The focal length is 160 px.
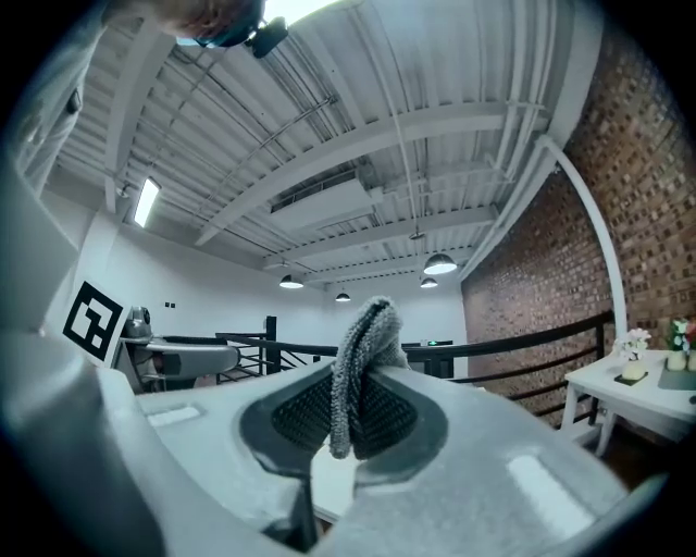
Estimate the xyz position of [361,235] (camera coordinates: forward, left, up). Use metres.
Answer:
(3.234, -0.235, 0.904)

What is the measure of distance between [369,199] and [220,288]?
3677 mm

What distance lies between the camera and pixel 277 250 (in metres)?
4.062

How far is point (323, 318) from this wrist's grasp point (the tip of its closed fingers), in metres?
6.899

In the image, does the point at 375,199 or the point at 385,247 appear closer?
the point at 375,199

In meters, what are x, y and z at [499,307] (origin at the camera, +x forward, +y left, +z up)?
(2.590, -2.989, -0.537)

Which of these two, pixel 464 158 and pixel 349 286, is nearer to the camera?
pixel 464 158

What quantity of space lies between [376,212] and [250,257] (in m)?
3.446

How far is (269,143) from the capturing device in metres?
1.357

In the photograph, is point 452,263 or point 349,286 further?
point 349,286

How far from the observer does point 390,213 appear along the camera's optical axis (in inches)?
108.32

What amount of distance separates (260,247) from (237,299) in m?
1.422

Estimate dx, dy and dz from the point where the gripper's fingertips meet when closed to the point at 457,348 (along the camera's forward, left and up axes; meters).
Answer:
(0.797, -0.696, -0.385)

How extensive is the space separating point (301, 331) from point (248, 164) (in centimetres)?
513.1

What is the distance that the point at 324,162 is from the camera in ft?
4.724

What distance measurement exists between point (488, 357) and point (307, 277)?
599.8cm

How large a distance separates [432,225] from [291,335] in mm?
5017

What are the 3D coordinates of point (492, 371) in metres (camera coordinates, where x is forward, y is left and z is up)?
(2.888, -3.393, -2.176)

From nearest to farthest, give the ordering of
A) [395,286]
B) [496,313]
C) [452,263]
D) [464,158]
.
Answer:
[464,158]
[452,263]
[496,313]
[395,286]

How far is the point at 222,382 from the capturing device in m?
1.918

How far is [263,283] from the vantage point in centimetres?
438.4

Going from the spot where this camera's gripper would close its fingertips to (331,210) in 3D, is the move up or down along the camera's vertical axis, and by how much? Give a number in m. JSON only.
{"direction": "up", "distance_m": 1.010}

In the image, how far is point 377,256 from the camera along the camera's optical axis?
461.8cm

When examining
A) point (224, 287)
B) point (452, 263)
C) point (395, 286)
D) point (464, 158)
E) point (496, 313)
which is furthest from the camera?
point (395, 286)

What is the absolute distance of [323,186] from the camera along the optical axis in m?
1.843

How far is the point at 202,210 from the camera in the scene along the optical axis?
2193mm

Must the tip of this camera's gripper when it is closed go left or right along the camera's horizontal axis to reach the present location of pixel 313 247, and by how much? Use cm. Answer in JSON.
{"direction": "left", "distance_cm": 82.3}
